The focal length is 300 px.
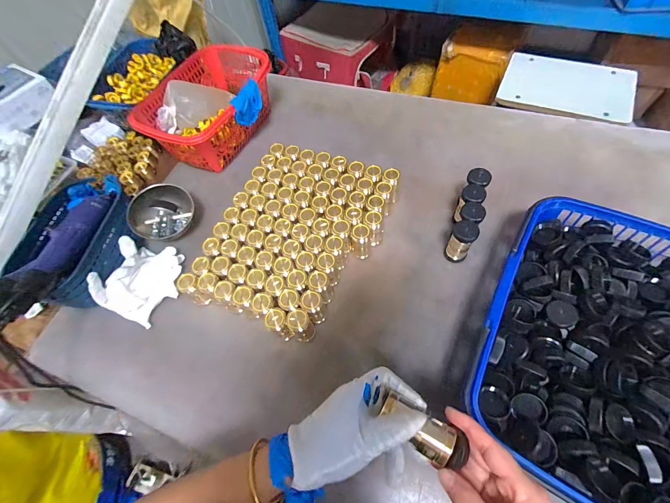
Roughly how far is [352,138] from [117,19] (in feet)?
1.49

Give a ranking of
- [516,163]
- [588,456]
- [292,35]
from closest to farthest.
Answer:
[588,456], [516,163], [292,35]

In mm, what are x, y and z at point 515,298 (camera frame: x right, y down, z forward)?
(231, 59, 389)

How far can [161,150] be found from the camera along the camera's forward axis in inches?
27.11

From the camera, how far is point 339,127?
711 mm

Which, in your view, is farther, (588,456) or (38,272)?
(38,272)

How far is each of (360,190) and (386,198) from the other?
4.6 centimetres

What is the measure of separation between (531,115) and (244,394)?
2.513 feet

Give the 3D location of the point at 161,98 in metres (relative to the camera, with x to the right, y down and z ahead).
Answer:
(-0.356, -0.314, 0.624)

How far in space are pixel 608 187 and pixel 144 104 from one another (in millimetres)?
891

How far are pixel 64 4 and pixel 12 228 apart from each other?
848mm

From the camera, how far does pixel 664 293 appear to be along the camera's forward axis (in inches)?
15.03

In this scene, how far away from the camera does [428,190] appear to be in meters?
0.57

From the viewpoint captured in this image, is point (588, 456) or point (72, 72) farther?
point (72, 72)

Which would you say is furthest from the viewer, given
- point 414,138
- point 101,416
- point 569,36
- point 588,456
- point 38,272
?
point 569,36

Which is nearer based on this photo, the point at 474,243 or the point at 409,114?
the point at 474,243

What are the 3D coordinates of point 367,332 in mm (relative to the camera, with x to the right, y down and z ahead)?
(50, 125, 469)

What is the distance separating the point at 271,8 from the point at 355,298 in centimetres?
137.8

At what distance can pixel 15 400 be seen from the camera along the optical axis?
1.997 feet

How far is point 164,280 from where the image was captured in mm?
525

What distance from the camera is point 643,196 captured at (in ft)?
1.71

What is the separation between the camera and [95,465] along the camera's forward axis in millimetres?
793

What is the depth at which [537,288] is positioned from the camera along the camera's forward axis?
0.39 metres
